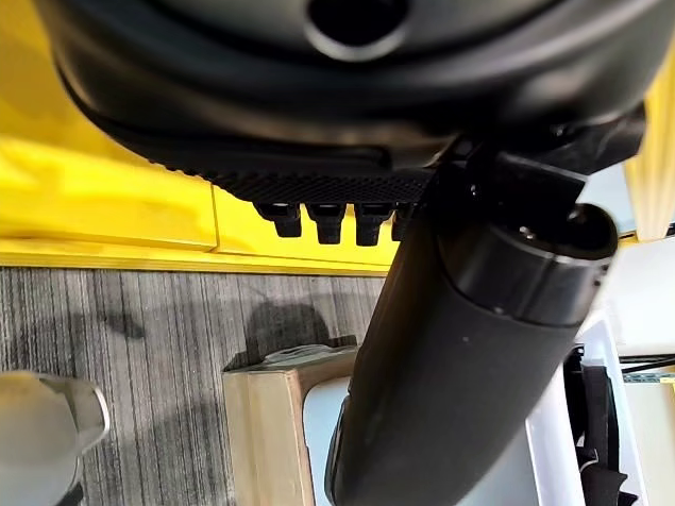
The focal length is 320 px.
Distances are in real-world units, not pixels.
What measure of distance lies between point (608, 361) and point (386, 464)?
1.873 ft

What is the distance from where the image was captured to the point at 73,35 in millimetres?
47

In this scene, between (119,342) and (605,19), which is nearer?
(605,19)

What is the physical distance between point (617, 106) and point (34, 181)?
1.176 feet

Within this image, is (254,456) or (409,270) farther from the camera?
(254,456)

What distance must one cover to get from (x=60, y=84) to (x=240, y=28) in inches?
14.17

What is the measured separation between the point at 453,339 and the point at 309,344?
0.64 m

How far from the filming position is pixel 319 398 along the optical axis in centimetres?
42.5

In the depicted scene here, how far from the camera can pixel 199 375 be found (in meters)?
0.51

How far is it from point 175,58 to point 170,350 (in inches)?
20.80

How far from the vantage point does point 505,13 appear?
4.0 centimetres

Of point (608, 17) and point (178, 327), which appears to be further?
point (178, 327)

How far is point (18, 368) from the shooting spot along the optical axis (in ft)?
1.25

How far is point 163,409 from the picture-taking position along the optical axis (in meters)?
0.46

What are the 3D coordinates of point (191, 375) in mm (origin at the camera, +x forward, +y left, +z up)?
(502, 224, -190)

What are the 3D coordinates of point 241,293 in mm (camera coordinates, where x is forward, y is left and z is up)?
(595, 174, -75)

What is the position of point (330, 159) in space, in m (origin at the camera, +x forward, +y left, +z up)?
(0.063, 0.001, 0.018)

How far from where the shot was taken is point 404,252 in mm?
60

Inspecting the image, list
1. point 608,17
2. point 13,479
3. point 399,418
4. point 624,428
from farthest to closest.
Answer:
point 624,428 > point 13,479 > point 399,418 > point 608,17

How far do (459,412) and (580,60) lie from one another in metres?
0.06

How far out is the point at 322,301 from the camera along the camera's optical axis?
728 millimetres

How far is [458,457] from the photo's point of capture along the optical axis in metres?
0.07

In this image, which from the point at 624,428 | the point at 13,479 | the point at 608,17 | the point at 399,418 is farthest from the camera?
the point at 624,428
